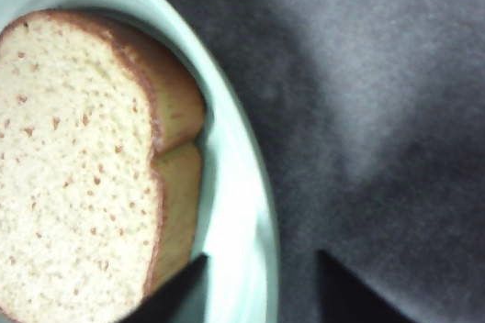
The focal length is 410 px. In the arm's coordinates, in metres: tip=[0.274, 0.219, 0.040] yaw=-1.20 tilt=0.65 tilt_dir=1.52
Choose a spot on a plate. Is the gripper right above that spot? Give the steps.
Plate: pixel (246, 223)
Where the gripper would land: (286, 253)
Error right in the picture ≈ -0.012 m
Error up in the picture ≈ 0.010 m
Picture right, in the arm's axes = (cos(yaw), sin(yaw)) = (cos(-1.20), sin(-1.20)) = (0.362, -0.932)
Picture up, in the arm's axes = (-sin(yaw), cos(yaw)) = (0.932, 0.362)
Move = error right * picture right + error up * picture up = -0.012 * (0.362, -0.932) + 0.010 * (0.932, 0.362) = (0.005, 0.015) m
Target = tip + move = (0.274, 0.219) + (0.005, 0.015) = (0.279, 0.234) m
Distance to move = sqrt(0.005^2 + 0.015^2) = 0.016 m
Lined up (within 0.02 m)? 0.016 < 0.02, so yes
